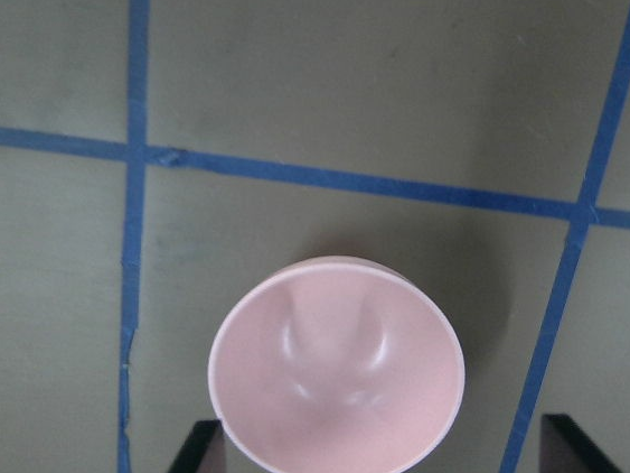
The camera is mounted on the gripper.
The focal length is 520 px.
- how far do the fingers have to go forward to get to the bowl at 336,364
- 13.5 cm
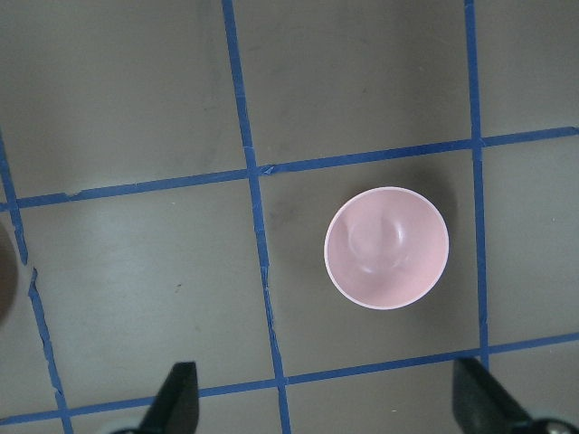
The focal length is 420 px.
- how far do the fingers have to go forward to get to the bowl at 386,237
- 29.0 cm
